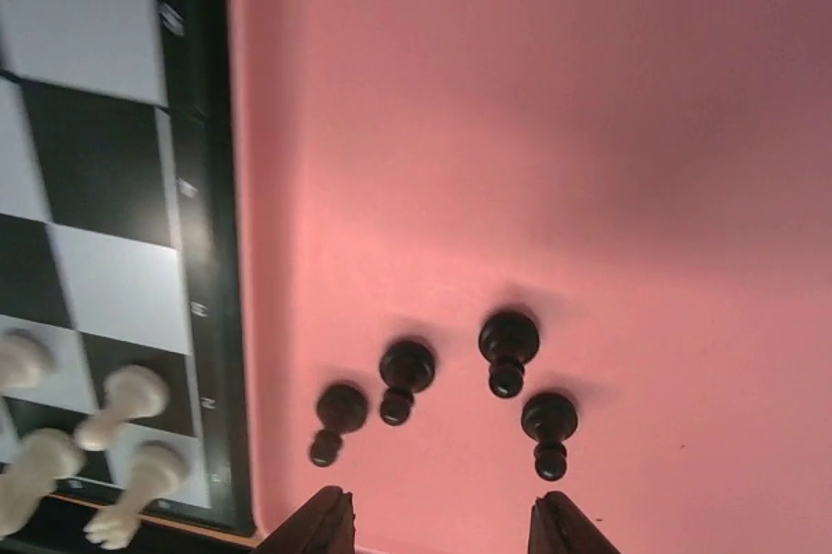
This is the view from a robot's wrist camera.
> Is the board located at x=120, y=271 still farther away than 38 mm along the line the tool tip is pointing? (yes/no)
yes
> Is the pink tray located at x=649, y=172 still farther away than 36 mm along the line the tool tip is pointing? (yes/no)
yes
> Is the black pawn located at x=548, y=419 still farther away than 30 mm along the line the tool tip is pointing? (yes/no)
yes
> does the gripper need to shift right to line up with the black pawn located at x=548, y=419
(yes/no)
yes
> The board located at x=120, y=271 sideways from the fingers: how far?
82 mm to the left
> You're trying to reach the pink tray located at x=649, y=172. Move left or right?
right
> wrist view, fingers at the board located at x=120, y=271, up or down?
up
